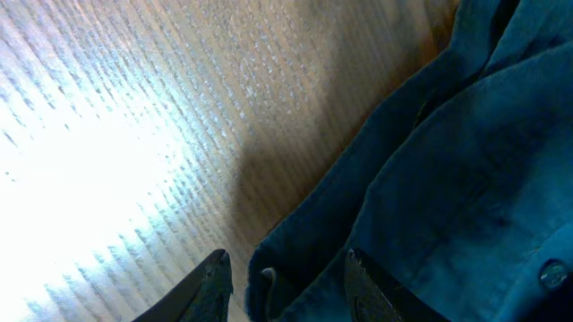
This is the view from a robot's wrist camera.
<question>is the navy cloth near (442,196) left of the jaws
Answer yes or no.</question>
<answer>no</answer>
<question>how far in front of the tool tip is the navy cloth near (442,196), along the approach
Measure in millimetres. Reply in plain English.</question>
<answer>In the pointing direction, the distance still to close between the jaws and the navy cloth near (442,196) is 34 millimetres.</answer>
